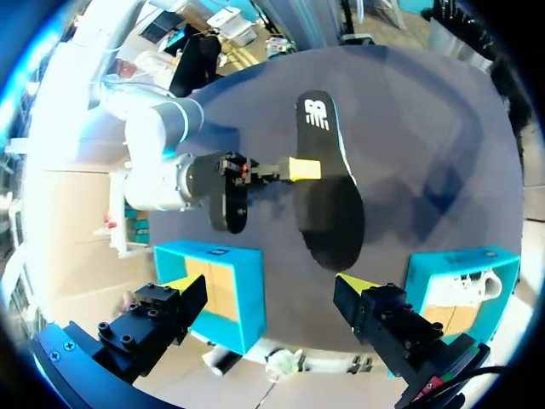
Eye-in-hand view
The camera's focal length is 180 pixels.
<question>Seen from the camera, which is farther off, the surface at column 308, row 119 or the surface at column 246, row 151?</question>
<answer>The surface at column 246, row 151</answer>
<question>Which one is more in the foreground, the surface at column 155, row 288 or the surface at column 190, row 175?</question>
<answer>The surface at column 155, row 288</answer>
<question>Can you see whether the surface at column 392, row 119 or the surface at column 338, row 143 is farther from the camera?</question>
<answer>The surface at column 392, row 119</answer>
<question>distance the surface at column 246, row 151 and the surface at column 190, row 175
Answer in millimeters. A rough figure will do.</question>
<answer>304mm</answer>
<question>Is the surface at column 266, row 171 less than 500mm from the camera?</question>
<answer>Yep</answer>
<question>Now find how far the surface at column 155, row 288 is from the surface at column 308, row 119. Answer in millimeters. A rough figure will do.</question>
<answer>252mm</answer>
